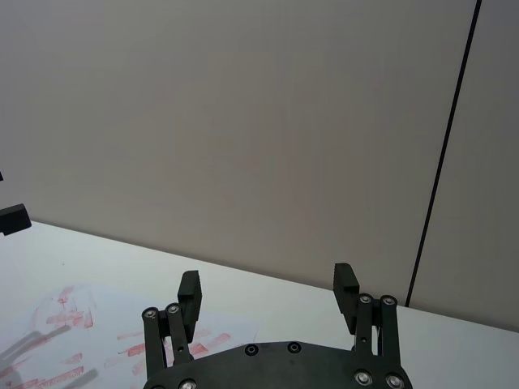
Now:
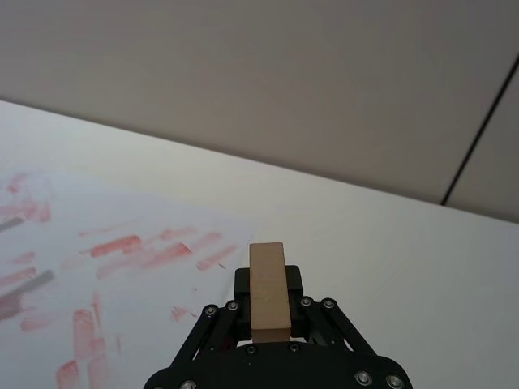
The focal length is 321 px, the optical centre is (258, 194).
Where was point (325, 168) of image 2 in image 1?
[311, 278]
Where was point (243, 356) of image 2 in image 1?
on the gripper
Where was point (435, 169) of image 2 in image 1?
[393, 277]
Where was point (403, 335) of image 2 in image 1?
out of view
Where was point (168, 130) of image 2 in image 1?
[185, 248]
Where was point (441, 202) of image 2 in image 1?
[405, 303]
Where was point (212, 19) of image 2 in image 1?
[224, 174]
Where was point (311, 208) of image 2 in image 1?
[301, 311]
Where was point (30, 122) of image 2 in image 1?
[74, 243]
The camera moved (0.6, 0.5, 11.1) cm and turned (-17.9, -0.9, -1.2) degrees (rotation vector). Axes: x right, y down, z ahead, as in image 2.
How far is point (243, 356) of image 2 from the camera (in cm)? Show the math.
In image 1: it moves with the camera, so can't triangulate
Depth ≈ 10.8 cm
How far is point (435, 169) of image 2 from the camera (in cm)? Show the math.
In image 1: (393, 277)
Lens distortion: small
With the camera's turn undone = (393, 277) rotated by (17.9, 0.9, 1.2) degrees = (394, 178)
Disparity in x = 394 - 435 = -41 px
Pixels from centre = 394 - 258 = 136 px
Depth = (focal length · move right - pixels from centre · move ahead) / disparity = (321 · 0.6 - 136 · 11.1) / (-41) = (192.6 - 1509.6) / (-41) = -1317 / (-41) = 32.1 cm
